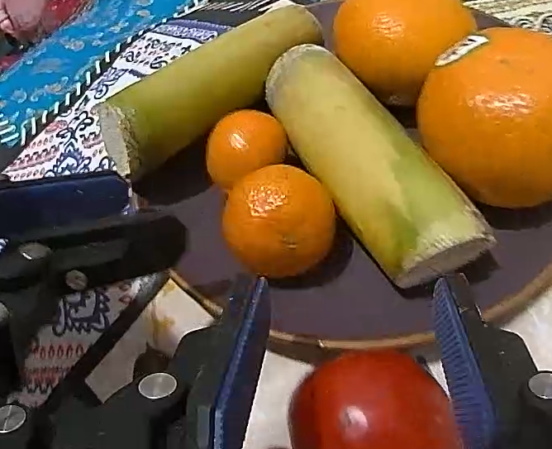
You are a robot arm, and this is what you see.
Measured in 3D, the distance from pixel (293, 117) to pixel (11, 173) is 20 cm.
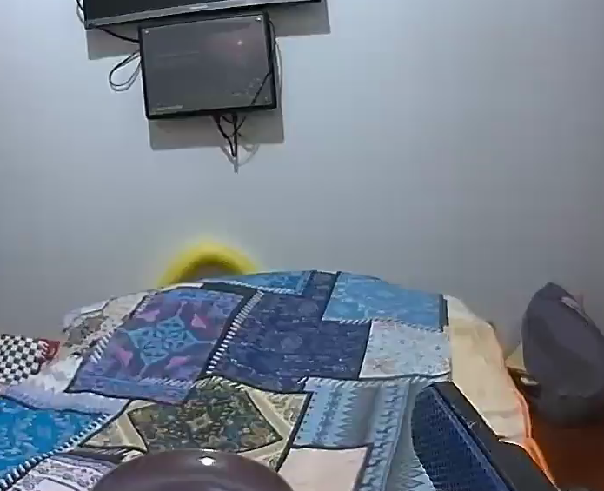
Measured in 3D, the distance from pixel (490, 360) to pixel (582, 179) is 116 cm.
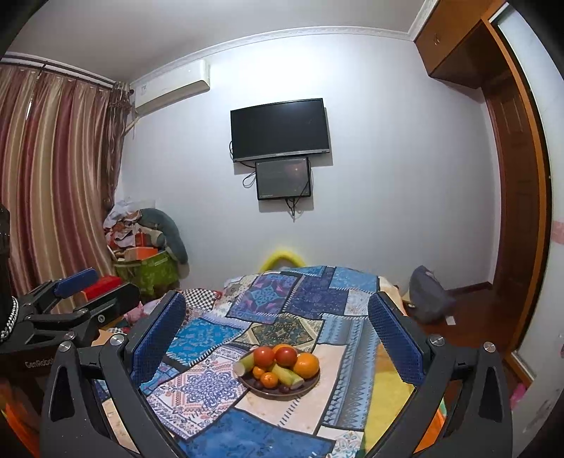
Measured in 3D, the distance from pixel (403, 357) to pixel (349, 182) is 160 cm.
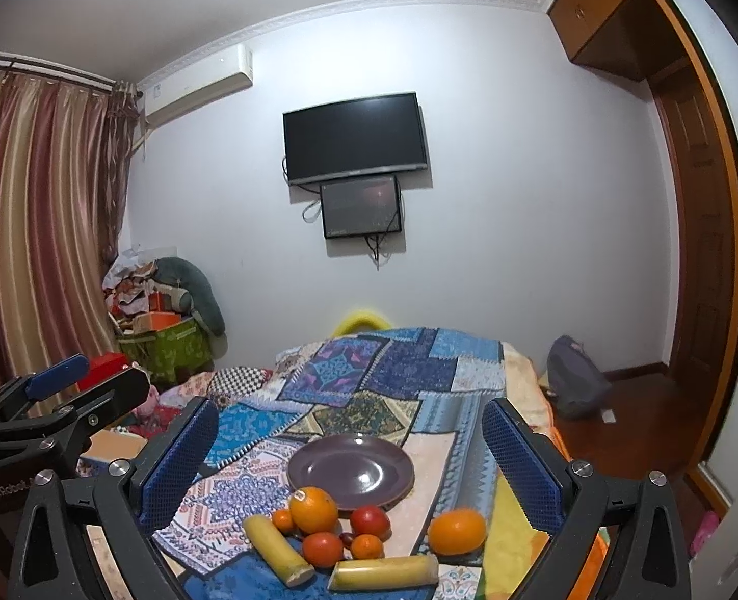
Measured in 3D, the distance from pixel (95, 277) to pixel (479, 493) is 211 cm.
